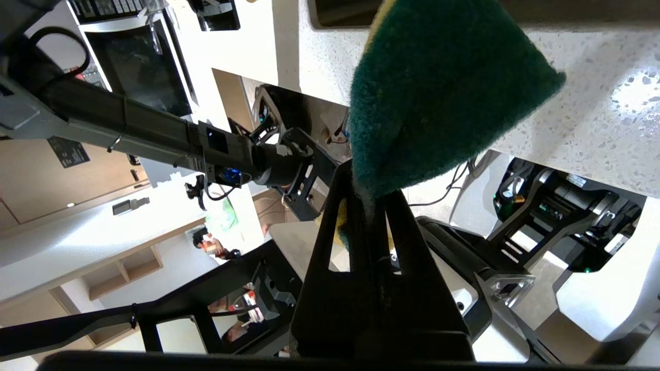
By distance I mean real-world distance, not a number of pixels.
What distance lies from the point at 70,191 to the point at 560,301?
3.505 meters

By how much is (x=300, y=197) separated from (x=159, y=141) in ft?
0.985

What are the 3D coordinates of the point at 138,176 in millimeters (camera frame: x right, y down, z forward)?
(-1795, -70, 3118)

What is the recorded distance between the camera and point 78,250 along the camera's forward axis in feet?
9.250

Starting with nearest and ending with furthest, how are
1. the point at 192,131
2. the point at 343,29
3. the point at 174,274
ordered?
1. the point at 343,29
2. the point at 192,131
3. the point at 174,274

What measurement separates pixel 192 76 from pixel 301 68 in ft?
3.150

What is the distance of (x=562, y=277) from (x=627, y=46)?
101.8 centimetres

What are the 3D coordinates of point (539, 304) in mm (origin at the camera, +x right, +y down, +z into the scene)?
(694, 399, 1086)

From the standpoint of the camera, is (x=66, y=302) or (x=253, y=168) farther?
(x=66, y=302)

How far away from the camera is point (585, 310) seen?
94.6 centimetres

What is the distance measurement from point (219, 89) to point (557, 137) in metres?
1.151

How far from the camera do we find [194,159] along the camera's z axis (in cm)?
52.9

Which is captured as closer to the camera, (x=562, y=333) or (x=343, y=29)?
(x=343, y=29)

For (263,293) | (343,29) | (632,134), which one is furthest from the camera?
(343,29)

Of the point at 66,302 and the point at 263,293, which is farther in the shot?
the point at 66,302

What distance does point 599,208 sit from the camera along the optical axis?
867 mm

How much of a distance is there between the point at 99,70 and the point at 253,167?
3.075 ft

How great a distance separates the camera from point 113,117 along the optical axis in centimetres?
42.9

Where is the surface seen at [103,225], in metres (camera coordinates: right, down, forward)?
(-2.022, 0.377, 2.962)

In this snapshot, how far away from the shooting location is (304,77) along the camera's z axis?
0.540m

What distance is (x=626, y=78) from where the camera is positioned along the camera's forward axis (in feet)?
0.662

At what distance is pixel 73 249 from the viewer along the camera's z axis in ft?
9.237

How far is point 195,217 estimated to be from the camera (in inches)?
127.08
